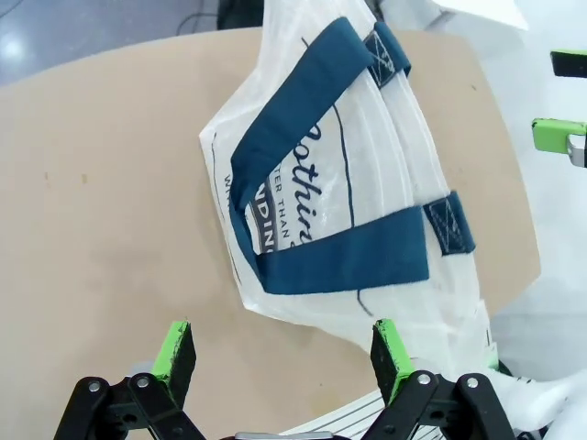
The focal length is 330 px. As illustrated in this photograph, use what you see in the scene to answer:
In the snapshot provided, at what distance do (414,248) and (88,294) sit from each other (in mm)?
383

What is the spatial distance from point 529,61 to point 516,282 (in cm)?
67.4

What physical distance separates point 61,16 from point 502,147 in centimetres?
176.4

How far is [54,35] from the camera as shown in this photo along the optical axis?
1031mm

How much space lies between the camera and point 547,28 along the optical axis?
26.69 inches

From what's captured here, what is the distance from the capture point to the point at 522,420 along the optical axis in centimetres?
42.8

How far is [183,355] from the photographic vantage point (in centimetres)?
11.6

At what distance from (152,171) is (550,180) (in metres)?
1.05

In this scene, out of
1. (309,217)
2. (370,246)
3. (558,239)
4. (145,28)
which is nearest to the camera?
(370,246)

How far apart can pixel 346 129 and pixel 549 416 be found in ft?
2.10

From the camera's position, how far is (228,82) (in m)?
0.43

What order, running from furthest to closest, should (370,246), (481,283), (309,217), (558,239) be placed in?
(558,239)
(481,283)
(309,217)
(370,246)

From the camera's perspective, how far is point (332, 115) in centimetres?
20.2

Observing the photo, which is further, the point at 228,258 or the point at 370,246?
the point at 228,258

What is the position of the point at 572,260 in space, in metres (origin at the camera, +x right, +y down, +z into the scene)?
(0.859, 0.110, 0.759)

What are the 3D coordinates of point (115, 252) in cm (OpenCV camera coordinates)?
(-22.3, 3.5, 37.5)

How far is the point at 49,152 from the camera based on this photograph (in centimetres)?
35.0

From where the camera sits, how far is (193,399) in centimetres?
39.1

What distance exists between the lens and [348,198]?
203 mm

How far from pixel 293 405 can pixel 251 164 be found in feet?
1.16

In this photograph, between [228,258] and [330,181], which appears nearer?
[330,181]

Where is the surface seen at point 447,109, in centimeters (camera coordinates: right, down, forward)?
(28.7, -21.5, 54.9)

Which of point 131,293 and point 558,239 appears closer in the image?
point 131,293
